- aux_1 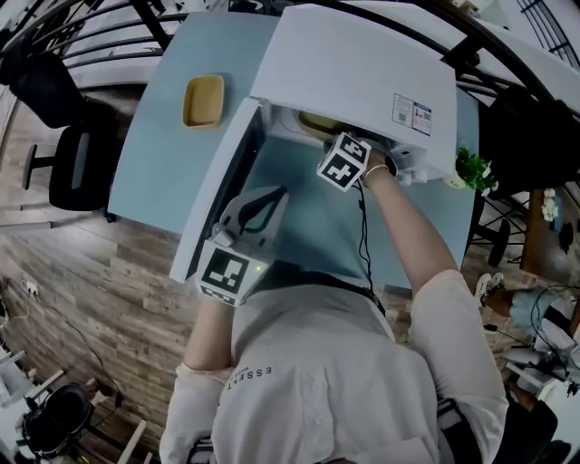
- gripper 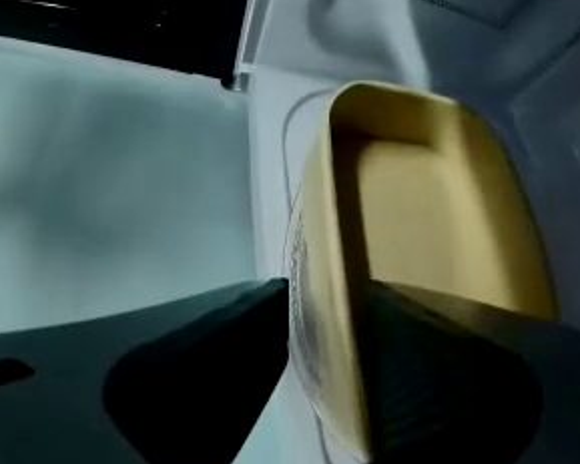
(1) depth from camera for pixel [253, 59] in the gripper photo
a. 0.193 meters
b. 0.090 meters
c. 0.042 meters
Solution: a
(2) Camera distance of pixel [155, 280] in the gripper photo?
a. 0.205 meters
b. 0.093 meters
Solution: a
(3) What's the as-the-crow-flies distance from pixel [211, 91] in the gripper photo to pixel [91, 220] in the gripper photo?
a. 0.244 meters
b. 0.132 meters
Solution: b
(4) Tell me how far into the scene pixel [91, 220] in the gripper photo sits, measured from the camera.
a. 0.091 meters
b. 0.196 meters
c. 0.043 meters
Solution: b
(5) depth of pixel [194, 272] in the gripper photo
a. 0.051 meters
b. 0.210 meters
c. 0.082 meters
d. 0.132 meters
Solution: b
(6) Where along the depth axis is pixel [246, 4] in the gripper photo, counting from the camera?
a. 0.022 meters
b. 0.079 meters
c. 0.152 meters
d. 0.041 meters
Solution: c
